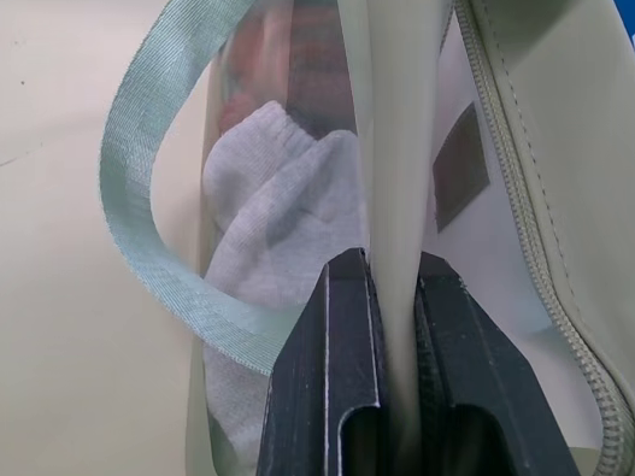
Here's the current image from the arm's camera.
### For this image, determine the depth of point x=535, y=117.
Approx. 9.5 centimeters

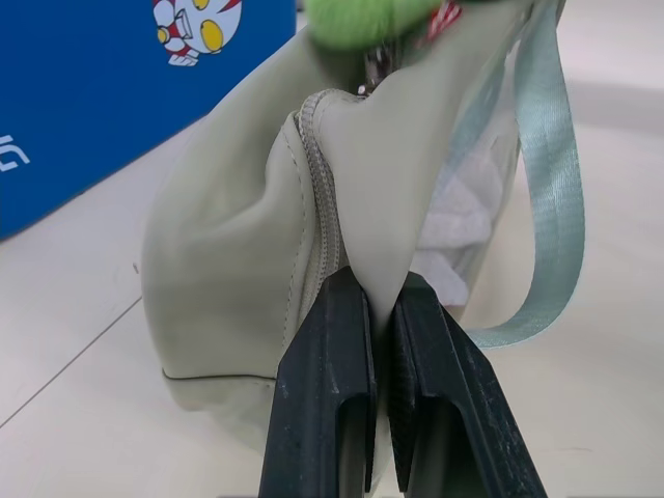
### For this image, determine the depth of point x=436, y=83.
Approx. 9.1 centimeters

